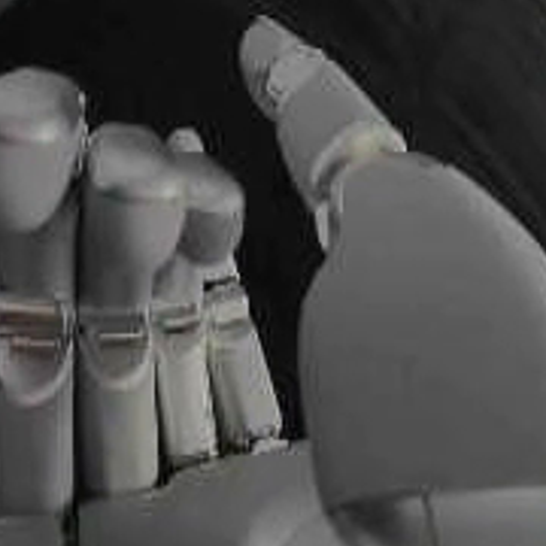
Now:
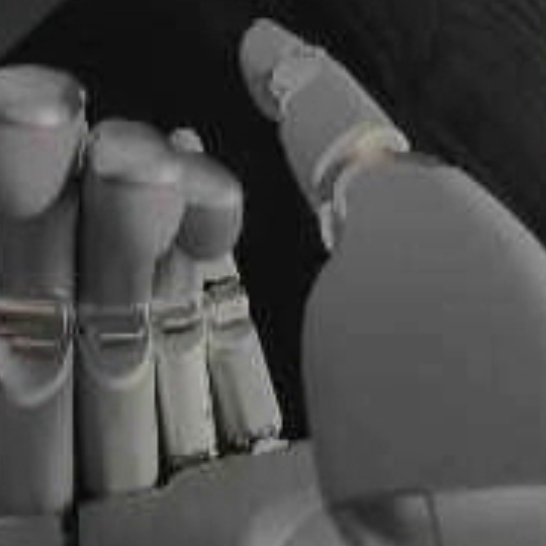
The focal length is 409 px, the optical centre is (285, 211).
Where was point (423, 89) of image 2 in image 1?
[431, 65]
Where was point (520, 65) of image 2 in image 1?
[528, 48]
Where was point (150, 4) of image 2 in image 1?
out of view
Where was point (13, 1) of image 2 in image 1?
out of view
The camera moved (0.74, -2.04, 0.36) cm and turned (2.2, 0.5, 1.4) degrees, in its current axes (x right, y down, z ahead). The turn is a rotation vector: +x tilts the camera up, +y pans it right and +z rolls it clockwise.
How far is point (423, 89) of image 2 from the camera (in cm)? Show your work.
In image 1: (431, 65)
Lens distortion: too large to triangulate
Depth by eye ≈ 101.2 cm
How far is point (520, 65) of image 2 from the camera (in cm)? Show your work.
In image 1: (528, 48)
Lens distortion: too large to triangulate
Depth by eye ≈ 133.2 cm
